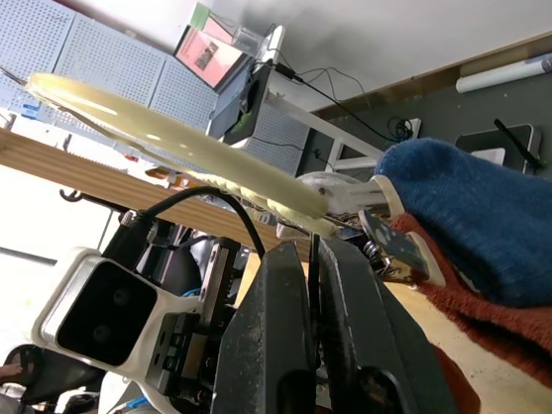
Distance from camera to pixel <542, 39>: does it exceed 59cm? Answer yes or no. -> yes
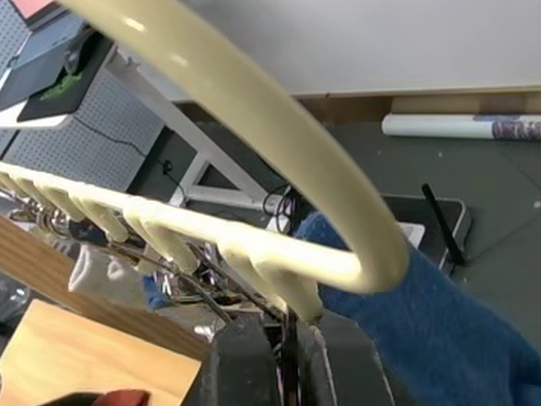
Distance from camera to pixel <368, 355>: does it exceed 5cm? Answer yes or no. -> yes
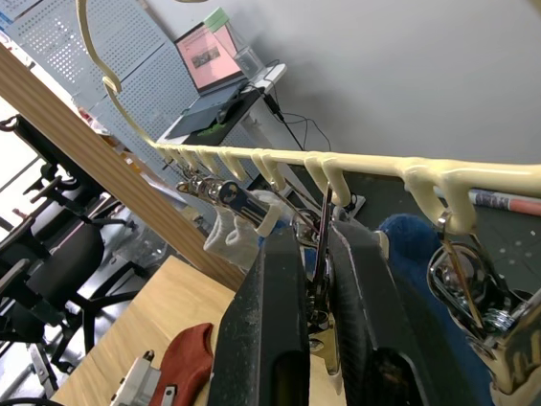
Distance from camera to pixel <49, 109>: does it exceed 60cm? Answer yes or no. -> no
